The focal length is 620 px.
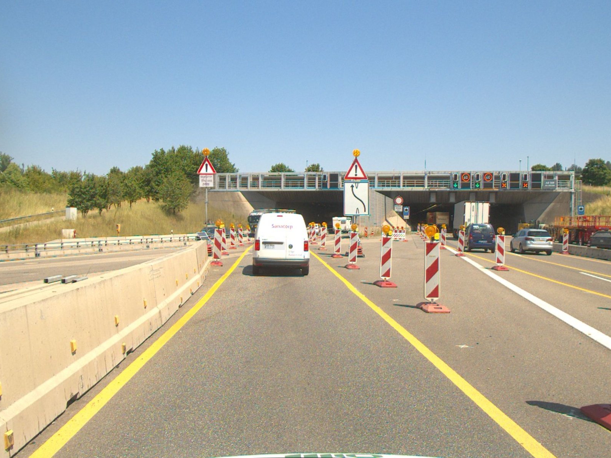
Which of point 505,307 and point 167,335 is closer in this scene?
point 167,335

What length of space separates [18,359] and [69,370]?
0.93 metres

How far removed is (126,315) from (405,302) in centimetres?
679

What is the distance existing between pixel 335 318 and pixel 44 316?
6183 mm

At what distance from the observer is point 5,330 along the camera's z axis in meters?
4.16

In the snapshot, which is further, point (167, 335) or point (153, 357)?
point (167, 335)

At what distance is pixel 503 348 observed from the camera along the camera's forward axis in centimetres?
799

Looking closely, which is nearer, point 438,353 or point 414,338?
point 438,353

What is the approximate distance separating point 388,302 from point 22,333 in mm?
9090

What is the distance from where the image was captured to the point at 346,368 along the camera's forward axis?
6784 mm

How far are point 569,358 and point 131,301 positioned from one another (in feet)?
17.6

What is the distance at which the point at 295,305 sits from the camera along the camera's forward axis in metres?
12.1

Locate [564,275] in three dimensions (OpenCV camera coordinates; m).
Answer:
(8.76, 1.51, 20.87)

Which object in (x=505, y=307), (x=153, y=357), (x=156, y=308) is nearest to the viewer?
(x=153, y=357)

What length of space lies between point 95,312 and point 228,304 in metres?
6.01

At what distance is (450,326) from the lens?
977 centimetres

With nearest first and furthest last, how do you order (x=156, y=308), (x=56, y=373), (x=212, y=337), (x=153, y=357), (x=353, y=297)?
(x=56, y=373) → (x=153, y=357) → (x=212, y=337) → (x=156, y=308) → (x=353, y=297)

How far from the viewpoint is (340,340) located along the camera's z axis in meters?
8.45

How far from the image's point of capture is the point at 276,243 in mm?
17856

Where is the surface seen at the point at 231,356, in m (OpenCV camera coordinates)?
(-0.87, 1.43, 7.27)

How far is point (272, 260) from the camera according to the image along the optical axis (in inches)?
700

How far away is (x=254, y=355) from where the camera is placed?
7.36 m

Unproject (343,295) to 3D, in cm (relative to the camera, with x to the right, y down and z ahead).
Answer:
(86, 142, 1383)
